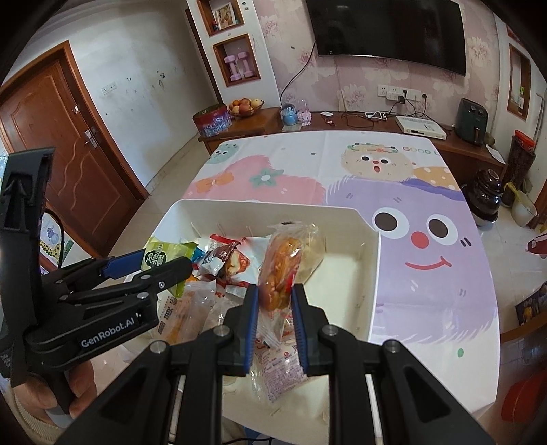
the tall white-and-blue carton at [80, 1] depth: No tall white-and-blue carton visible
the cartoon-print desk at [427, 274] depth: 239 mm
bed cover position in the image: No bed cover in this image
